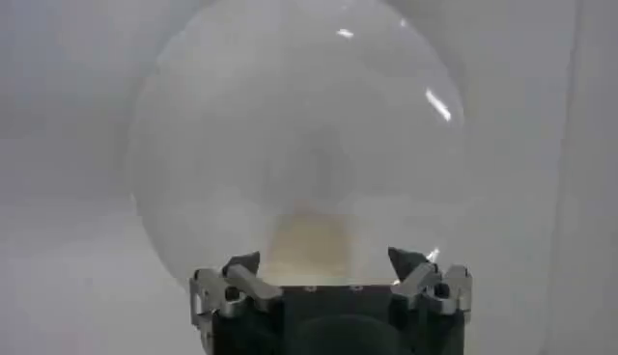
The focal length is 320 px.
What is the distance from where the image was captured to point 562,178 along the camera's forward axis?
35.9 cm

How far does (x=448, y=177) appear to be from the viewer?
32.9 centimetres

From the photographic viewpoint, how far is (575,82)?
1.144 ft

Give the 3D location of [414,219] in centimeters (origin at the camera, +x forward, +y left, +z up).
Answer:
(32.8, -10.4, -3.7)

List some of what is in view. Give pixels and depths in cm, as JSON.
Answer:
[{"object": "baozi", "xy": [309, 246], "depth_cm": 30.4}]

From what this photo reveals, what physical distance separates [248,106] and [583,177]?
1.191 feet

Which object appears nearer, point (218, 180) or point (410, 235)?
point (218, 180)

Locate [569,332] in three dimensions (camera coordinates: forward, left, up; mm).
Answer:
(363, -294, -170)

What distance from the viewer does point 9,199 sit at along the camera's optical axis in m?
0.246

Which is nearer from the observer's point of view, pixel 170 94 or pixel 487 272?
pixel 170 94

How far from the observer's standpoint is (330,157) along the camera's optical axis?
11.81 inches

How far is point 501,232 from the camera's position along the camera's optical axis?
354 mm

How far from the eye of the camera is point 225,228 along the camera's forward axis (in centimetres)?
28.5

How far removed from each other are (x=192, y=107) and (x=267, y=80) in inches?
2.67

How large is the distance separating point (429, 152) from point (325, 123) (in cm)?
11.1

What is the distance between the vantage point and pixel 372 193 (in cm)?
31.4

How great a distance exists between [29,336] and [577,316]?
0.542m
